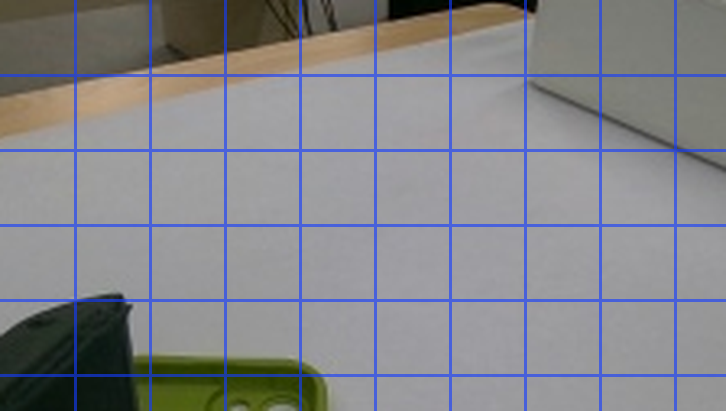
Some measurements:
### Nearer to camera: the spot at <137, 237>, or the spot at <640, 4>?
The spot at <137, 237>.

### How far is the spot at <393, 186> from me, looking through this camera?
~37.5cm.

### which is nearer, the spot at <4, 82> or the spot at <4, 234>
The spot at <4, 234>.

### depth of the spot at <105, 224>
~32.2cm.

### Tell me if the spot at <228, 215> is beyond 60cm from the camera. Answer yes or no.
No.

